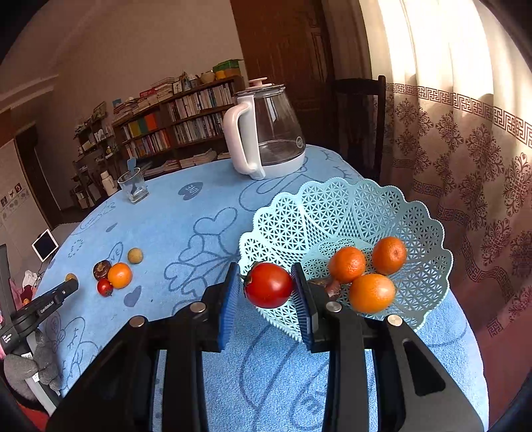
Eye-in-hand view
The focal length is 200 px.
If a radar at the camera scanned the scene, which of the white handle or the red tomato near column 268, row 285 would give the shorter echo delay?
the red tomato

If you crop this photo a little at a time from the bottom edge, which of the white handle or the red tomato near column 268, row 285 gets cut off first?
the red tomato

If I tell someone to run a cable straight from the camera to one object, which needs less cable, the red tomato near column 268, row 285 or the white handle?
the red tomato

